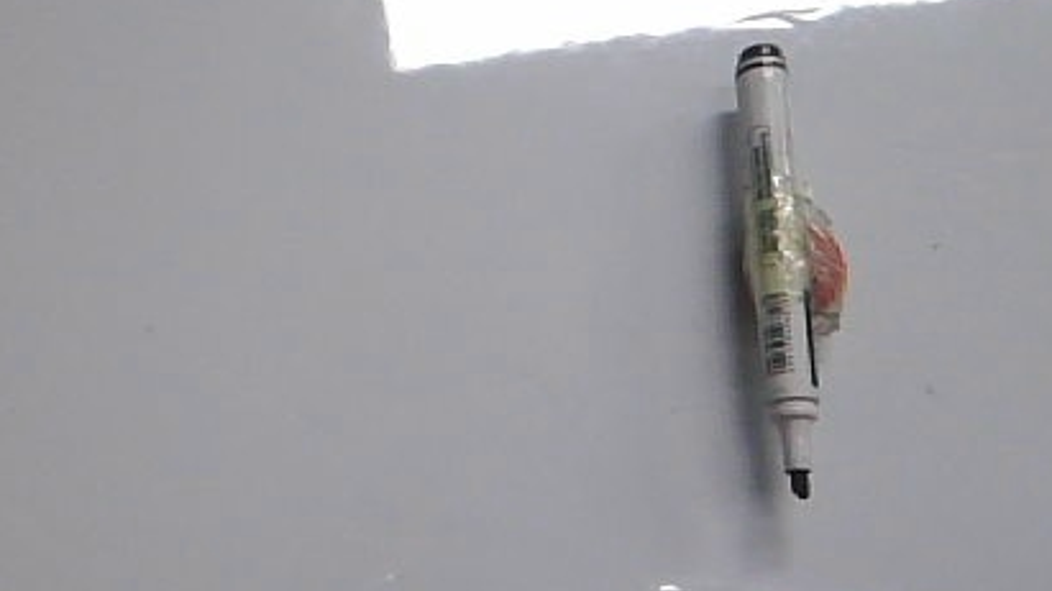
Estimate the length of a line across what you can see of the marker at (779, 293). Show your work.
Actual size ≈ 13.1 cm
Endpoints: (765, 44), (791, 488)
Apparent size = √((791 − 765)² + (488 − 44)²) = 445 px
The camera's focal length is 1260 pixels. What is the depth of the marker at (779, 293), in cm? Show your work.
Depth = focal length × actual size / apparent size = 1260 × 13.1 / 445 = 37.1 cm
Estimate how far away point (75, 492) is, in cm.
35.6
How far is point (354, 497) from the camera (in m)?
0.357
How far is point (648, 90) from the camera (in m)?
0.399
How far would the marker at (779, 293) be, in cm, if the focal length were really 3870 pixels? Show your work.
Depth = focal length × actual size / apparent size = 3870 × 13.1 / 445 = 113.9 cm
